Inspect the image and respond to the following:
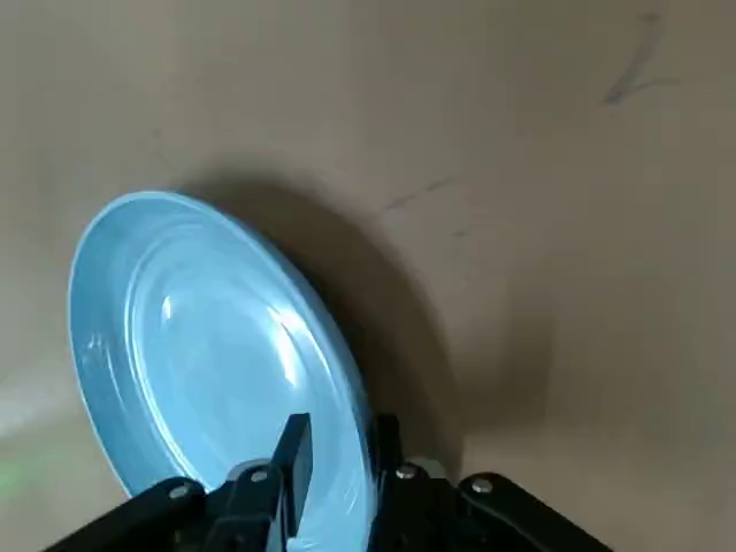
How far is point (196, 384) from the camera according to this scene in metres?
0.205

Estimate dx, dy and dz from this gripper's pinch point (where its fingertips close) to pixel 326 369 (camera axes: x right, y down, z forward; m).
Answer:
(-0.008, -0.020, 0.011)

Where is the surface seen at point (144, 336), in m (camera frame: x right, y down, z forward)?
(-0.110, 0.029, 0.216)

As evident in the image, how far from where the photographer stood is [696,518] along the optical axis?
0.125 m

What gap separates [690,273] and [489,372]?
64mm

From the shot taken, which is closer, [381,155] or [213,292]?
[381,155]

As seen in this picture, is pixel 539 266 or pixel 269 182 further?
pixel 269 182

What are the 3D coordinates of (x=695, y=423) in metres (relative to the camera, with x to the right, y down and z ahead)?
(0.089, 0.040, 0.121)

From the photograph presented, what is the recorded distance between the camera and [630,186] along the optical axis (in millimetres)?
117

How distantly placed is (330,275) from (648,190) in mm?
108

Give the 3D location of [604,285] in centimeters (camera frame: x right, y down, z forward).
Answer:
(6.7, 0.2, 12.5)

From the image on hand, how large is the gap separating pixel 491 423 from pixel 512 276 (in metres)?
0.052

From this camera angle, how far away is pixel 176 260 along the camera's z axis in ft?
0.615

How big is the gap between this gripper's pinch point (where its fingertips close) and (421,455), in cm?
3.5

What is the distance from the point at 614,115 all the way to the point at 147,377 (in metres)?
0.225

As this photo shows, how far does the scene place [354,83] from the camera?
0.151 m

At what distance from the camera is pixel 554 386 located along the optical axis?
138 mm

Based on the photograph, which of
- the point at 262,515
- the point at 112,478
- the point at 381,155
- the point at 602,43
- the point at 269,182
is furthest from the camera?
the point at 112,478

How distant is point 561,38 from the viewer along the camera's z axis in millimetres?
118

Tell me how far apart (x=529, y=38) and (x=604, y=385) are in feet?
0.334

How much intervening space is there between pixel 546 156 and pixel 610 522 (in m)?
0.114

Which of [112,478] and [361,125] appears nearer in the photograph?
[361,125]

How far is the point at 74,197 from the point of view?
26.1 cm

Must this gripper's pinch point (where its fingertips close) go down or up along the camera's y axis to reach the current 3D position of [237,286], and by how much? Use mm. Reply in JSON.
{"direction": "up", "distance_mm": 51}

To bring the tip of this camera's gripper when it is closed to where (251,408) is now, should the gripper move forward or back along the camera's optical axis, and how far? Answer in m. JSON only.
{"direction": "forward", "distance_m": 0.033}

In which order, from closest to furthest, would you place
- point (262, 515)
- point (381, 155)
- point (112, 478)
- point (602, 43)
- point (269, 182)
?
1. point (262, 515)
2. point (602, 43)
3. point (381, 155)
4. point (269, 182)
5. point (112, 478)

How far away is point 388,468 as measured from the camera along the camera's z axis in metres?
0.113
